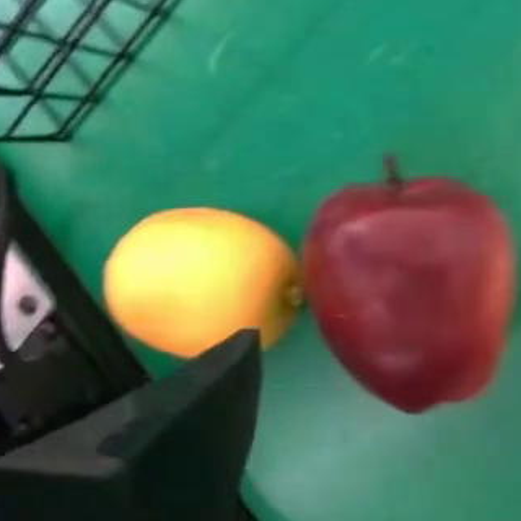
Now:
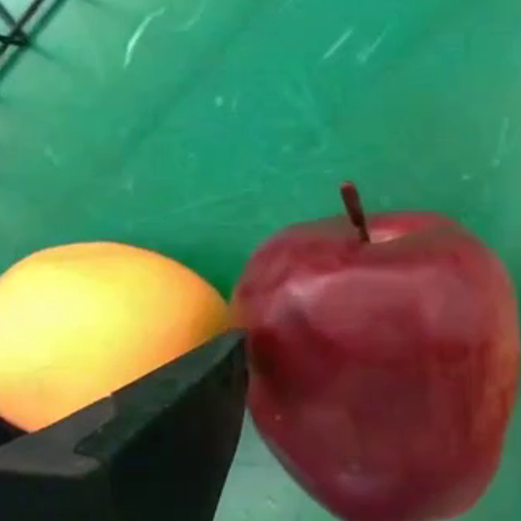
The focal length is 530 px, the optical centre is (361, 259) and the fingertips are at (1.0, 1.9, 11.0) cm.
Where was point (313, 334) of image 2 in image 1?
[363, 255]
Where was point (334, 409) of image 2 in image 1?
[382, 309]
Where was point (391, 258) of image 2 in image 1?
[423, 204]
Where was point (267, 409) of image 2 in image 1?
[332, 312]
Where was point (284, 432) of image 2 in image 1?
[342, 328]
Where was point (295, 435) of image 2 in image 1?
[354, 330]
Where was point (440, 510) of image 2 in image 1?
[452, 392]
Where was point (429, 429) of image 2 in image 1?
[444, 325]
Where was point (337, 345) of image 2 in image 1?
[385, 263]
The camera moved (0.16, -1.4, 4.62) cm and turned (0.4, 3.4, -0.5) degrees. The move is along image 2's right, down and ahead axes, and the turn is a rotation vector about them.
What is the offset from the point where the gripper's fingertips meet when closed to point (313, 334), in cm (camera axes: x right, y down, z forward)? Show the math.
Match in image 1: (363, 255)
Lens distortion: small
With the camera's turn undone = (363, 255) rotated by (-0.4, -3.4, 0.5) degrees = (332, 259)
Disparity in y = 259 - 334 = -75 px
Pixels from centre = 259 - 259 = 0 px
Depth = (focal length * move down - pixels from centre * move ahead) / disparity = (530 * (-1.4) - 0 * 4.62) / (-75) = (-742 - 0) / (-75) = -742 / (-75) = 9.9 cm
Right of the camera = (x - centre x) * depth / focal length = (313 - 361) * 9.9 / 530 = -0.9 cm
Down from the camera = (y - centre y) * depth / focal length = (334 - 259) * 9.9 / 530 = 1.4 cm
From the fingertips = (right, down, depth) - fingertips = (-0.9, 1.4, 9.9) - (1.0, 1.9, 11.0) = (-1.9, -0.5, -1.1) cm
Between the fingers? yes
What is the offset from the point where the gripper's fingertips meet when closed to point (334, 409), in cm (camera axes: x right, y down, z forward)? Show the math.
Match in image 1: (382, 309)
Lens distortion: small
With the camera's turn undone = (382, 309) rotated by (-0.4, -3.4, 0.5) degrees = (350, 313)
Disparity in y = 313 - 409 = -96 px
Pixels from centre = 313 - 259 = 54 px
Depth = (focal length * move down - pixels from centre * move ahead) / disparity = (530 * (-1.4) - 54 * 4.62) / (-96) = (-742 - 249.48) / (-96) = -991.48 / (-96) = 10.3 cm
Right of the camera = (x - centre x) * depth / focal length = (334 - 361) * 10.3 / 530 = -0.5 cm
Down from the camera = (y - centre y) * depth / focal length = (409 - 259) * 10.3 / 530 = 2.9 cm
From the fingertips = (right, down, depth) - fingertips = (-0.5, 2.9, 10.3) - (1.0, 1.9, 11.0) = (-1.5, 1.0, -0.7) cm
Between the fingers? yes
